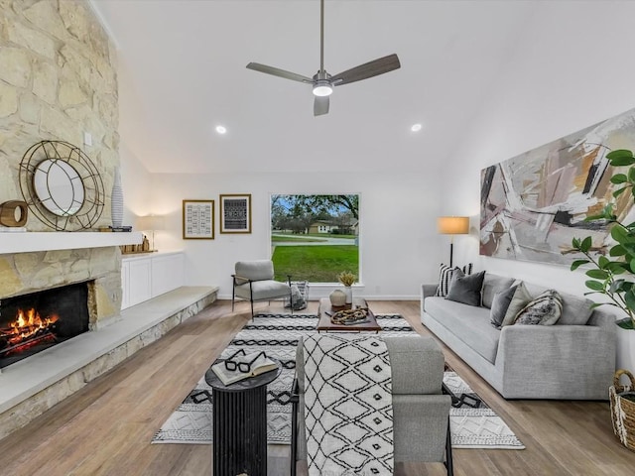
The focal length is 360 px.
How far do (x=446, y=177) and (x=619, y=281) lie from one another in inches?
176

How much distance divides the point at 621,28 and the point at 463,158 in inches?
117

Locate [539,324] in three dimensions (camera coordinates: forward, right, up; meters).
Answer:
(2.92, 1.83, -0.71)

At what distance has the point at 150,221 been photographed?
6.22 metres

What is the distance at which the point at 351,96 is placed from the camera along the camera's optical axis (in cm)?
509

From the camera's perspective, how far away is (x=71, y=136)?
137 inches

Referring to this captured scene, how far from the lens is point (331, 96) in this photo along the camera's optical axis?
16.8 feet

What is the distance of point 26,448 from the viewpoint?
7.20 ft

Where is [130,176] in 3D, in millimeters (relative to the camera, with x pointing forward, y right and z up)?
(6090, -3208, 1064)

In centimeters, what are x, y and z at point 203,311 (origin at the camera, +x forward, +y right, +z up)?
(587, -188, -122)

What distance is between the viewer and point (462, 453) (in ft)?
7.14

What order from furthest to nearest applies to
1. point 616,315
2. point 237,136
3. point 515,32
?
point 237,136 > point 515,32 > point 616,315

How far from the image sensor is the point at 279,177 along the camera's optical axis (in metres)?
6.81

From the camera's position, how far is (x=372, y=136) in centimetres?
589

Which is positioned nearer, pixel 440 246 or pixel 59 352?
pixel 59 352

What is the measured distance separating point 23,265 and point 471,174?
558cm

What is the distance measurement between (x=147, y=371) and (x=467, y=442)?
2828 millimetres

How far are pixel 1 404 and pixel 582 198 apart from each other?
4662mm

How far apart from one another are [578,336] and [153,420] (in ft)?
10.7

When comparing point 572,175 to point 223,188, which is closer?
point 572,175

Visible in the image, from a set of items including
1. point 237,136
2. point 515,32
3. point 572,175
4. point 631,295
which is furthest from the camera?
point 237,136

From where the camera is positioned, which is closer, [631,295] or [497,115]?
[631,295]

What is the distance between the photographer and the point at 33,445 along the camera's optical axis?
222cm
